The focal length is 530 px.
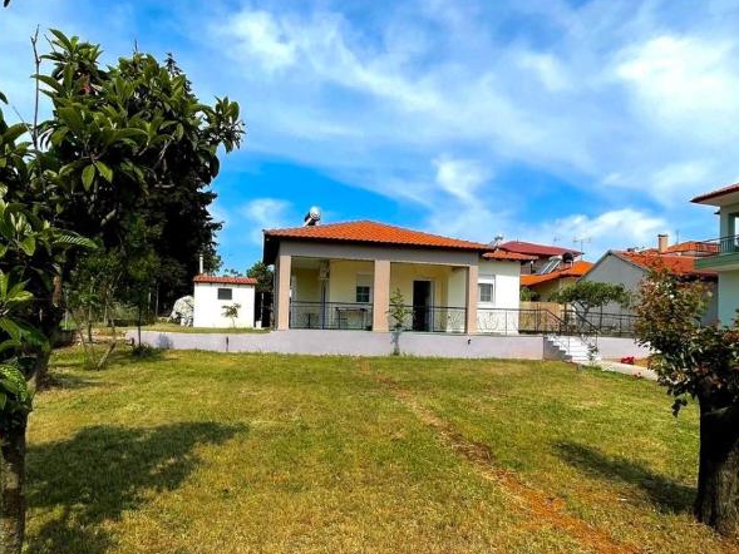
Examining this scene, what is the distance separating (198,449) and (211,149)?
351 cm

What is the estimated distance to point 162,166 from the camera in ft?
14.1

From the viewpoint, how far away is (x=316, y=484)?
16.3 feet

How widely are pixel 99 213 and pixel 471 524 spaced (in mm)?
3581

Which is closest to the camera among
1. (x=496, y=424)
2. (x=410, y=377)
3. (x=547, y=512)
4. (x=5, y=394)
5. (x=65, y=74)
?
(x=5, y=394)

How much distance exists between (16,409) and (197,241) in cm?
3395

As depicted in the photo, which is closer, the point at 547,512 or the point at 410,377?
the point at 547,512

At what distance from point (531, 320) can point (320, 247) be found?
10.2 metres

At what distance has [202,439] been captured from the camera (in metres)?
6.51

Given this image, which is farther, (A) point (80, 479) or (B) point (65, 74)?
(A) point (80, 479)

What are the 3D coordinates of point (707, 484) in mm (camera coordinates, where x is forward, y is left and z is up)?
(4154, -2777, -1717)

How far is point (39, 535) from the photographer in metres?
3.74

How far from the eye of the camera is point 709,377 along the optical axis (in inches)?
162

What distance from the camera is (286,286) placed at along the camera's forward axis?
17815 millimetres

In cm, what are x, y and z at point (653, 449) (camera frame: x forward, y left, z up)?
(666, -371, -227)

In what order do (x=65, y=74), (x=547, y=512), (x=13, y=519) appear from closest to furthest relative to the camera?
(x=13, y=519) → (x=65, y=74) → (x=547, y=512)

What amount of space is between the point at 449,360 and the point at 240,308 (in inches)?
559

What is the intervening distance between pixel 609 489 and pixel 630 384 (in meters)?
8.82

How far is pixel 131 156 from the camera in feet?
12.1

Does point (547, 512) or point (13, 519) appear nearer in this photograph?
point (13, 519)

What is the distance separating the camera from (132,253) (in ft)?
54.0

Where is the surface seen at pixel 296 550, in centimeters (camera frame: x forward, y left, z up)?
(359, 50, -191)

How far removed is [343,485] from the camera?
16.2 ft
